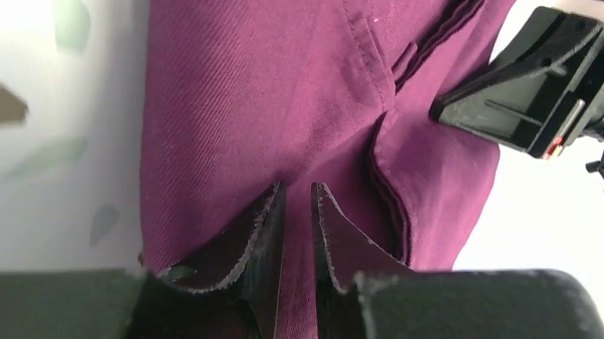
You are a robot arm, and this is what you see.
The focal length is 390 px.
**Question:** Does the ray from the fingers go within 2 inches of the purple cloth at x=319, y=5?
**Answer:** no

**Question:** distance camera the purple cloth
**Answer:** Approximately 4.6 inches.

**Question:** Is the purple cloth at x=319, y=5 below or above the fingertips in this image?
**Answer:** Above.

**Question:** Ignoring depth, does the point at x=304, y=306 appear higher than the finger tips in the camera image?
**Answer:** No.

